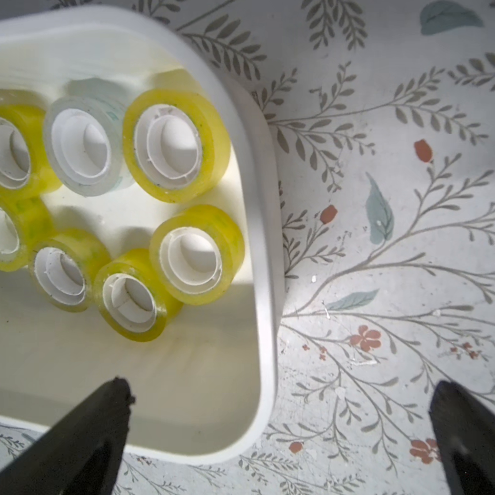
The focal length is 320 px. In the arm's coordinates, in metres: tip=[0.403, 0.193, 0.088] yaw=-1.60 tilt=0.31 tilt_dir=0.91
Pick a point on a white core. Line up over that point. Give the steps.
White core: pixel (1, 143)
Going straight down, the gripper lands at: (326, 274)
Error right in the picture ≈ -0.184 m
Error up in the picture ≈ 0.061 m
Picture right, in the arm's axes = (cos(yaw), sin(yaw)) = (cos(-1.60), sin(-1.60)) = (-0.029, -1.000)
Picture up, in the arm's axes = (-sin(yaw), cos(yaw)) = (1.000, -0.029)
Move = error right * picture right + error up * picture up = -0.184 * (-0.029, -1.000) + 0.061 * (1.000, -0.029) = (0.066, 0.182) m
Target = tip + move = (0.403, 0.193) + (0.066, 0.182) = (0.469, 0.375) m
Distance to move = sqrt(0.066^2 + 0.182^2) = 0.194 m
Lined up before moving (within 0.02 m)? 0.194 >= 0.02, so no
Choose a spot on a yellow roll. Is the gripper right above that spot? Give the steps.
Yellow roll: pixel (137, 306)
Going straight down, the gripper lands at: (326, 274)
Error right in the picture ≈ -0.117 m
Error up in the picture ≈ -0.032 m
Picture right, in the arm's axes = (cos(yaw), sin(yaw)) = (cos(-1.60), sin(-1.60)) = (-0.029, -1.000)
Picture up, in the arm's axes = (-sin(yaw), cos(yaw)) = (1.000, -0.029)
Move = error right * picture right + error up * picture up = -0.117 * (-0.029, -1.000) + (-0.032) * (1.000, -0.029) = (-0.029, 0.118) m
Target = tip + move = (0.403, 0.193) + (-0.029, 0.118) = (0.374, 0.311) m
Distance to move = sqrt((-0.029)^2 + 0.118^2) = 0.122 m
Lined up (within 0.02 m)? 0.122 >= 0.02, so no
